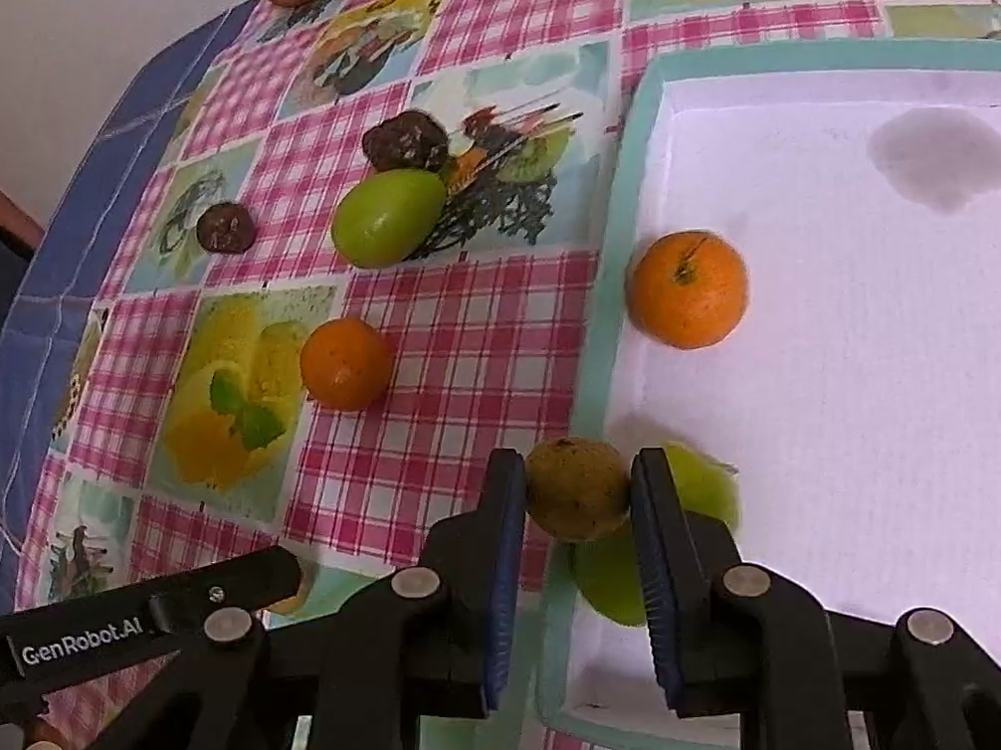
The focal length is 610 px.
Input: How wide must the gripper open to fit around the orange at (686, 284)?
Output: 0.036 m
